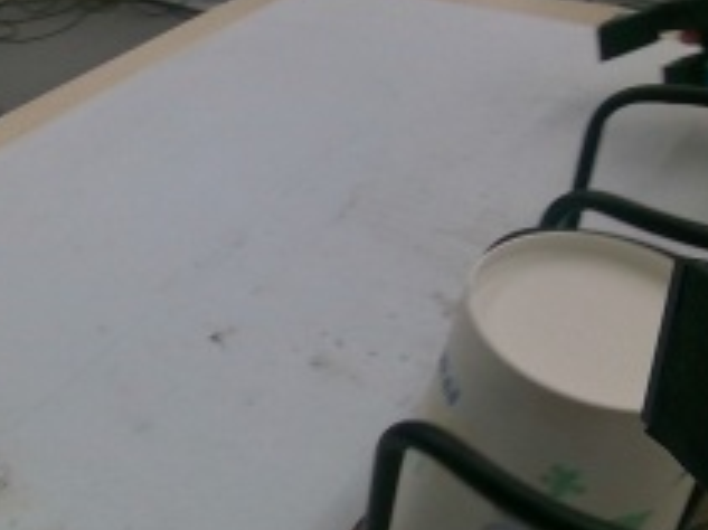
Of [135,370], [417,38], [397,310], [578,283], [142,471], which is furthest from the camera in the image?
[417,38]

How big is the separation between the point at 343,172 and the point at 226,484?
9.69 inches

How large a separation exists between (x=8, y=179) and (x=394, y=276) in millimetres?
258

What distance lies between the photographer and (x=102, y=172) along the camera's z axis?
45.7 centimetres

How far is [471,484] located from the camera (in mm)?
141

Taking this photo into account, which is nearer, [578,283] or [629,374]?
[629,374]

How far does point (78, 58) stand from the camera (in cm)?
205.2

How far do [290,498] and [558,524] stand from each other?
159mm

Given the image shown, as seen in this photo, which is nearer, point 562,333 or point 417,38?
point 562,333

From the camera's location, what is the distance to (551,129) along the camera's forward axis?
21.02 inches

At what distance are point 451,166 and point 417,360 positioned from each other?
183 mm

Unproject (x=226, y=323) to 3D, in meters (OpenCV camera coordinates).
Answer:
(-0.063, 0.029, 0.349)

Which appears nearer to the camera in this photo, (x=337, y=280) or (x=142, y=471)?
(x=142, y=471)

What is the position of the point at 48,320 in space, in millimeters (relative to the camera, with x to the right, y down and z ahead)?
(-151, 28, 341)

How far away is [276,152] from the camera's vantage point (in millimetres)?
489

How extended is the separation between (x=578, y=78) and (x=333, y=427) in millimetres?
413

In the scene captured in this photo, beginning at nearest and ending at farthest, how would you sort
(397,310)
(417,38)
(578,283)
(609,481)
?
(609,481), (578,283), (397,310), (417,38)

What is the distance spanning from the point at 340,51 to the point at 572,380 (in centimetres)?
53.3

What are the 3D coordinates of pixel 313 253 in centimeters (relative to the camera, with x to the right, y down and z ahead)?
(-2.3, -0.6, 39.9)

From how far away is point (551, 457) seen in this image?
5.73 inches

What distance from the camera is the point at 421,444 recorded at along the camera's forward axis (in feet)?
0.482

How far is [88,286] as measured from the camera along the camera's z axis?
0.364m

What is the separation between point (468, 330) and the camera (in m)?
0.155
